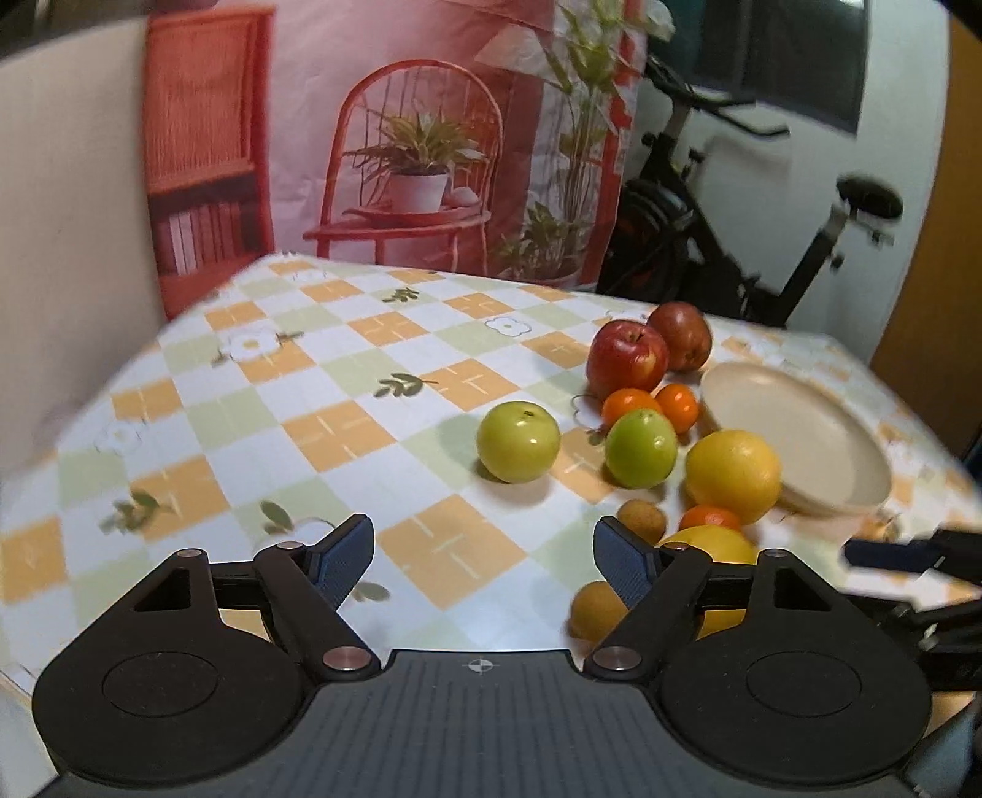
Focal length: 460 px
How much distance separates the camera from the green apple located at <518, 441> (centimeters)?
24.5 centimeters from the camera.
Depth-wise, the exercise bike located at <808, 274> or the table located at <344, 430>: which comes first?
The table, by the look of it.
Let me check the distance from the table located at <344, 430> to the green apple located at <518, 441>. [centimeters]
Roughly 11.6 centimeters.
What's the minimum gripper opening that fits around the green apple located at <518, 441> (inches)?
Something like 1.9 inches.
